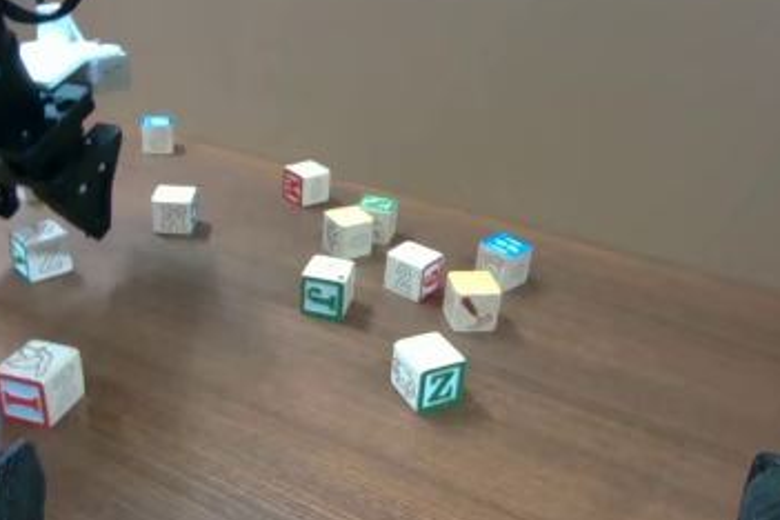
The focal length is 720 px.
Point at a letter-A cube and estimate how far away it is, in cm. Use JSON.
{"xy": [327, 276], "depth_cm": 47.1}
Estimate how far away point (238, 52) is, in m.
0.719
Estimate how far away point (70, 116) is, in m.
0.422
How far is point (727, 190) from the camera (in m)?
0.570
